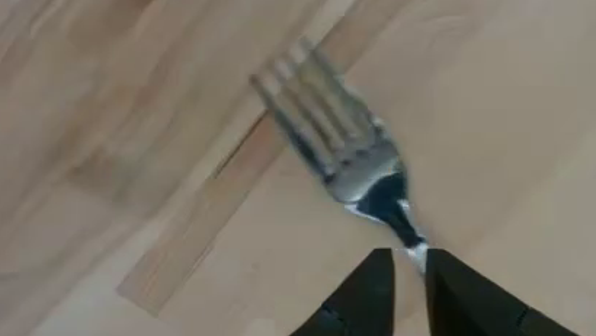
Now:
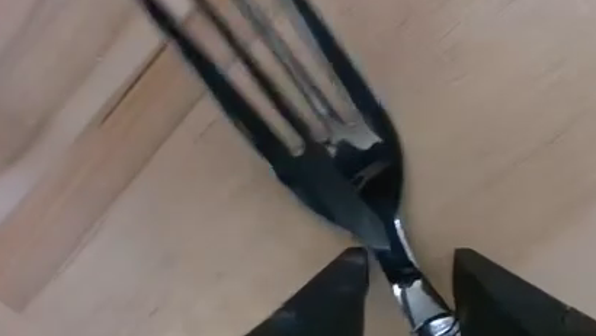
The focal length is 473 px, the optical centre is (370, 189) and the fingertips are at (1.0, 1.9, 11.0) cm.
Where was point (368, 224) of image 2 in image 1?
[384, 208]
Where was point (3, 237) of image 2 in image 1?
[147, 263]
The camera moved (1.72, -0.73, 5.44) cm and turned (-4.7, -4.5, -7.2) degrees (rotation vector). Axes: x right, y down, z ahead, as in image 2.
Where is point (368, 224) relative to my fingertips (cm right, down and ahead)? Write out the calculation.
Match in image 1: (384, 208)
Lens distortion: small
With the camera's turn undone = (384, 208) rotated by (4.7, 4.5, 7.2) degrees = (421, 173)
Shift in x = 421 − 368 = 53 px
Pixels from centre = 421 − 370 = 51 px
Depth = (focal length × move right − pixels from centre × move ahead) ÷ shift = (473 × 1.72 − 51 × 5.44) ÷ 53 = (813.56 − 277.44) ÷ 53 = 536.12 ÷ 53 = 10.1 cm
Right of the camera = (x − centre x) × depth ÷ focal length = (368 − 370) × 10.1 ÷ 473 = 0.0 cm
Down from the camera = (y − centre y) × depth ÷ focal length = (224 − 189) × 10.1 ÷ 473 = 0.7 cm
Offset = (right, down, depth) − fingertips = (0.0, 0.7, 10.1) − (1.0, 1.9, 11.0) = (-1.0, -1.2, -0.9) cm
Would the fingertips close on that exact spot? maybe
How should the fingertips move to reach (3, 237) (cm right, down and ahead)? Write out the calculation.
Match in image 1: (147, 263)
Lens distortion: small
With the camera's turn undone = (147, 263) rotated by (4.7, 4.5, 7.2) degrees = (187, 197)
Shift in x = 187 − 3 = 184 px
Pixels from centre = 187 − 370 = -183 px
Depth = (focal length × move right − pixels from centre × move ahead) ÷ shift = (473 × 1.72 − (-183) × 5.44) ÷ 184 = (813.56 − (-995.52)) ÷ 184 = 1809.08 ÷ 184 = 9.8 cm
Right of the camera ≈ -7.8 cm
Down from the camera ≈ 1.0 cm
Offset = (right, down, depth) − fingertips = (-7.8, 1.0, 9.8) − (1.0, 1.9, 11.0) = (-8.8, -0.9, -1.2) cm
Would the fingertips close on that exact spot? no
